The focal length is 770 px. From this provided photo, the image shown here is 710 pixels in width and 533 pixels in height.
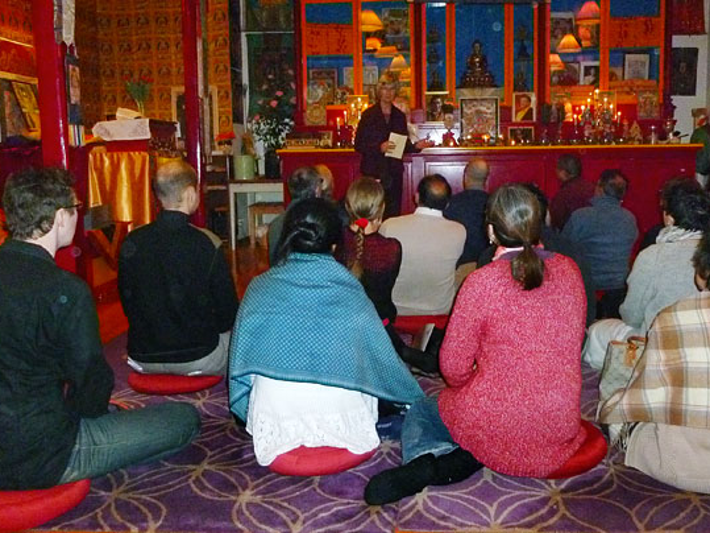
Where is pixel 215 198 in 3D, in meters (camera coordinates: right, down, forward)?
(-1.79, -0.87, 9.91)

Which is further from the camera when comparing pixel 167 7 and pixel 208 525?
pixel 167 7

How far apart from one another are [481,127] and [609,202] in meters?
5.87

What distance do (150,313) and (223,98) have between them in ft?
22.7

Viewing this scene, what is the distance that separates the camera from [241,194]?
1055cm

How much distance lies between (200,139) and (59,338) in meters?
5.23

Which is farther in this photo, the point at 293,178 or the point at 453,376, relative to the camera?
the point at 293,178

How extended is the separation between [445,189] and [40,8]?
102 inches

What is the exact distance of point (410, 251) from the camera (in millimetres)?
4254

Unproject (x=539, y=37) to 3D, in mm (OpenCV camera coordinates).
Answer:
(2461, -3050, 10149)

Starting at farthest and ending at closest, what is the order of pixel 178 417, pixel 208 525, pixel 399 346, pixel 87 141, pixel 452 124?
pixel 452 124 > pixel 87 141 > pixel 399 346 > pixel 178 417 > pixel 208 525

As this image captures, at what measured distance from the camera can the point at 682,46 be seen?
32.7 feet

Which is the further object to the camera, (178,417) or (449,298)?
(449,298)

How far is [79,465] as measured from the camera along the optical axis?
2.63 meters

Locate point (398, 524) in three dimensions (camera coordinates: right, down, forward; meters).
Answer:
(0.14, 0.85, 2.52)

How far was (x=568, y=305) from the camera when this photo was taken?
2451 millimetres

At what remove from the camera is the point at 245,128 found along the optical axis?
10668mm

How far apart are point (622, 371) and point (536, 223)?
1069 millimetres

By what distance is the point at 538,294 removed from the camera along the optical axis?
2.41 meters

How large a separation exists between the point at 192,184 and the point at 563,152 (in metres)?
5.67

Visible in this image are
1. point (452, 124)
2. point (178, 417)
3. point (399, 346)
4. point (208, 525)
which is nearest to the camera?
point (208, 525)

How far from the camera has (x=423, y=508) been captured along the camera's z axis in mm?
2619

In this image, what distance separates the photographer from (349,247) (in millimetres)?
3604
